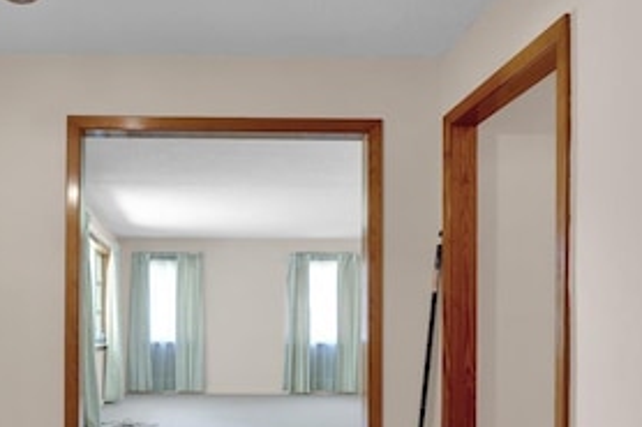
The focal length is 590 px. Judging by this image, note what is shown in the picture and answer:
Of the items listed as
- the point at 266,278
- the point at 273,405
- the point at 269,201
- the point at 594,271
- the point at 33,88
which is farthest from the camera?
the point at 266,278

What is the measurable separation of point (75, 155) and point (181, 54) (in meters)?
0.70

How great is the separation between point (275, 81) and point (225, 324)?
592 cm

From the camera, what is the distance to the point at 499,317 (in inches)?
116

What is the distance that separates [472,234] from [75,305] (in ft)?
6.13

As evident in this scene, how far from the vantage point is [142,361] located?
7.91 meters

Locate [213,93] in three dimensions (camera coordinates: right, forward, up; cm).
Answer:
(-54, 291, 56)

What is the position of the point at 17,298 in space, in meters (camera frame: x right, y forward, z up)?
(-1.44, 2.56, -0.39)

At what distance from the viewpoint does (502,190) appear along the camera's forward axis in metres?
3.05

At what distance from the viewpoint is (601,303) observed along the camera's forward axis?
1.91 metres

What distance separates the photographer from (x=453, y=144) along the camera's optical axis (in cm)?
299

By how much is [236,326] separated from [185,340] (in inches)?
30.4

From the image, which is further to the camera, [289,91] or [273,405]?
[273,405]

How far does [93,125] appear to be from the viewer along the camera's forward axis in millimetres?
2765

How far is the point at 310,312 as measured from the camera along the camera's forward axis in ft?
28.0

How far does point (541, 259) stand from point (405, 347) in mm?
747

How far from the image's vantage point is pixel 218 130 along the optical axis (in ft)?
9.52

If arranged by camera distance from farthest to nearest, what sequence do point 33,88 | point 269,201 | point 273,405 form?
point 273,405 → point 269,201 → point 33,88

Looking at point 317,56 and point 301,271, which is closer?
point 317,56

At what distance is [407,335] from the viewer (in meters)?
2.88

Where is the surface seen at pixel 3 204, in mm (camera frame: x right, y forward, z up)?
(-1518, 2625, 57)

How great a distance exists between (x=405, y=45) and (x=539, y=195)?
932mm
